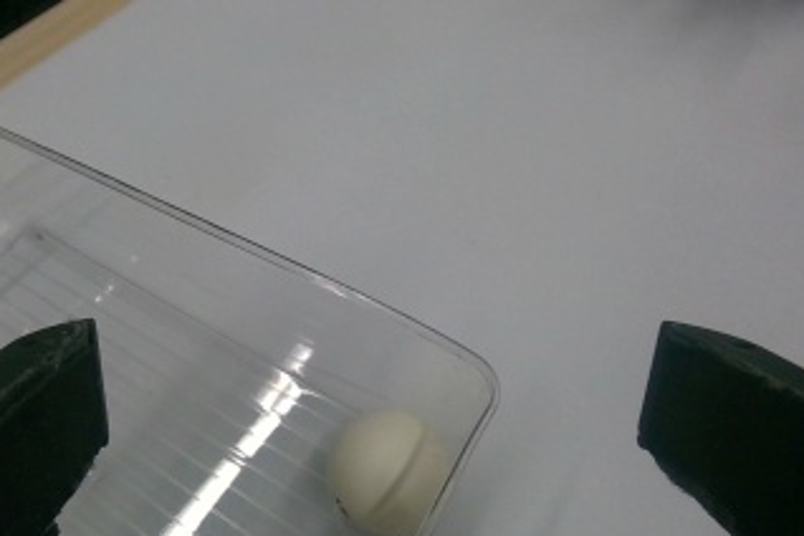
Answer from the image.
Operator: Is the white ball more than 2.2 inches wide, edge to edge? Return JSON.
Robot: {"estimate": false}
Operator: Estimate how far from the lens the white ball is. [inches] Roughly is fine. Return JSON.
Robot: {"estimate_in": 7}
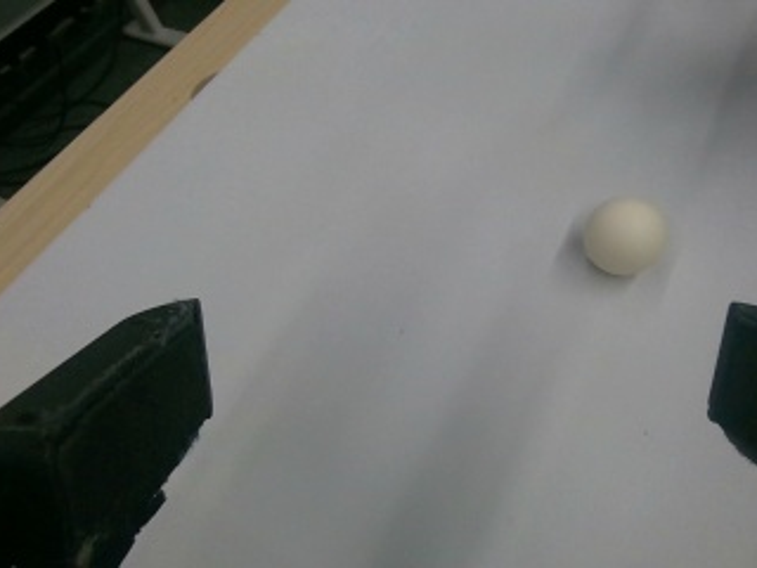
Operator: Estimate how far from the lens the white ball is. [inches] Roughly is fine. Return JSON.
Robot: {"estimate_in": 10}
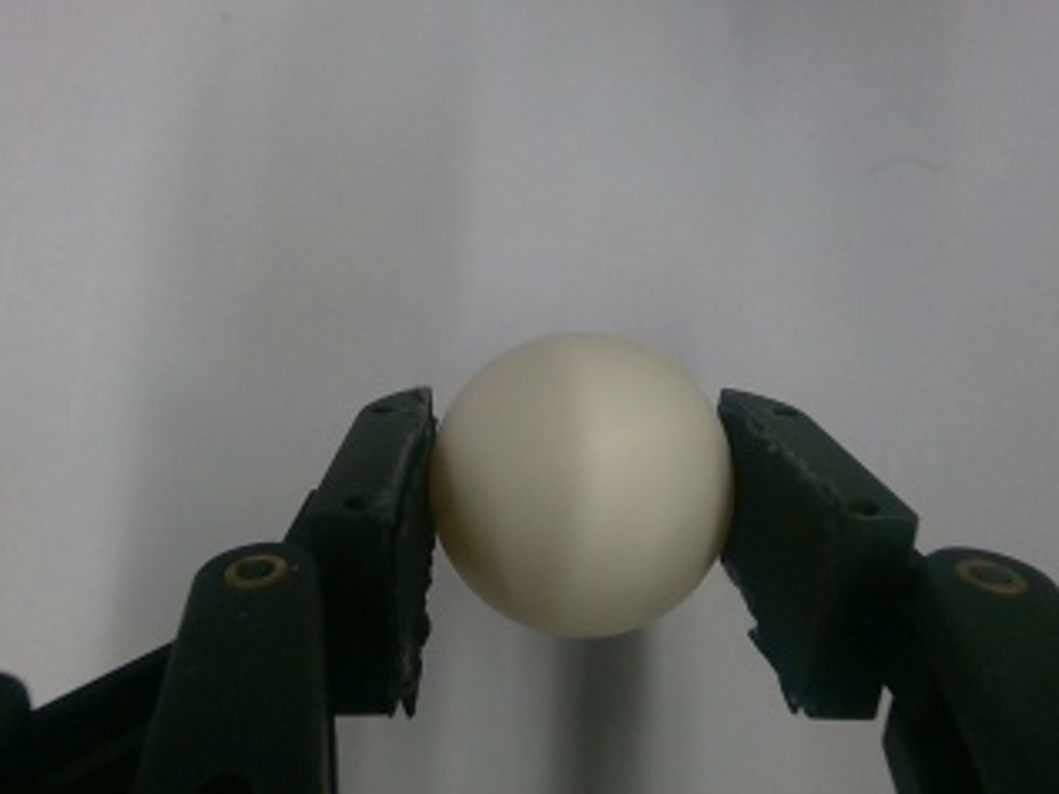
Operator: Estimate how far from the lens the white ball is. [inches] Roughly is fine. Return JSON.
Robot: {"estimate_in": 3}
